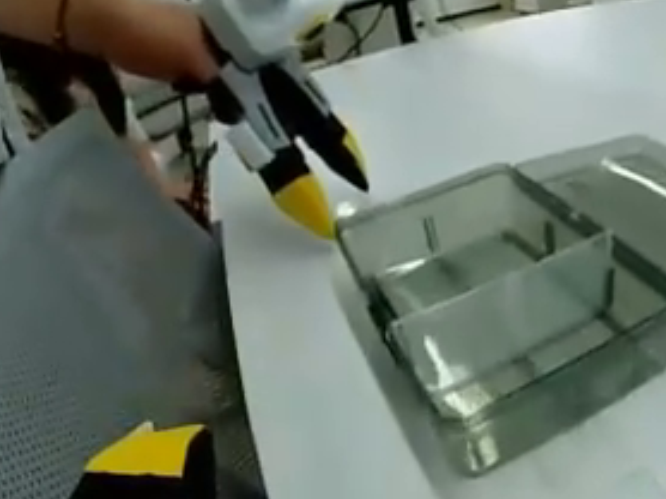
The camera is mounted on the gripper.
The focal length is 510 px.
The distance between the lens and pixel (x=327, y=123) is 39 cm.
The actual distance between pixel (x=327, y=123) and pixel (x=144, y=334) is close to 21 cm.
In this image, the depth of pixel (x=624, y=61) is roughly 56 cm.
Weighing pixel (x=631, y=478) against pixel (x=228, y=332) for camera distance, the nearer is pixel (x=631, y=478).
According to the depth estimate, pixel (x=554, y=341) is 23 cm from the camera.
